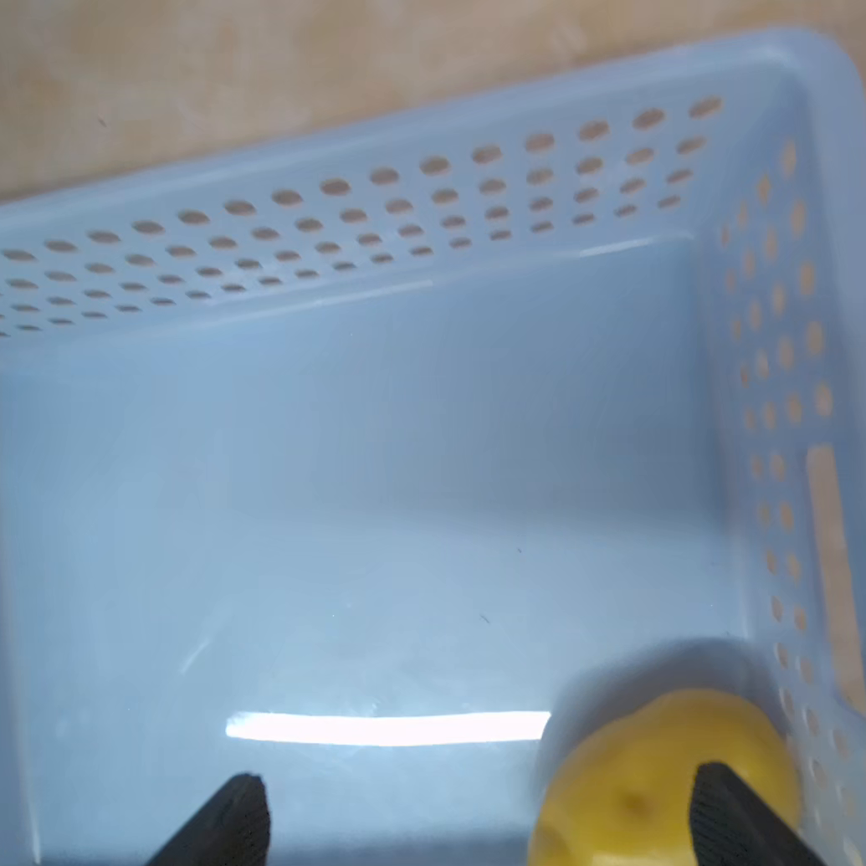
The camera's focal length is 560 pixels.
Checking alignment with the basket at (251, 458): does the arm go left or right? Left.
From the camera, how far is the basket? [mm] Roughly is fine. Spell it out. Two hundred thirty-four millimetres.
